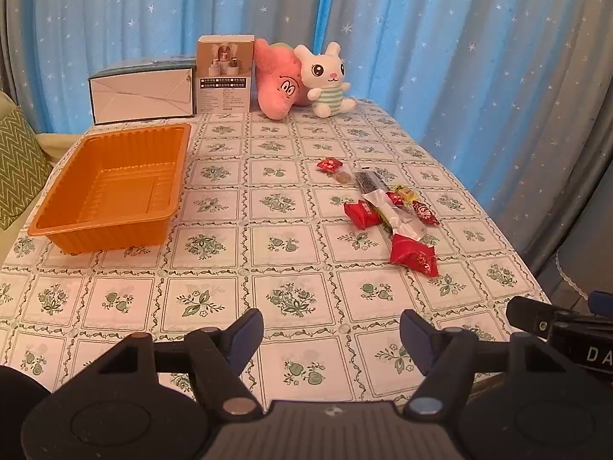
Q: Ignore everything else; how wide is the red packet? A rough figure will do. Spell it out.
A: Four centimetres.
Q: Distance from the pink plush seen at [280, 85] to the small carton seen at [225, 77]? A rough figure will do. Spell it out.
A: Thirteen centimetres.
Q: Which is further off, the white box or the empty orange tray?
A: The white box.
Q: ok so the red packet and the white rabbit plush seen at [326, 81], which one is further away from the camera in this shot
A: The white rabbit plush.
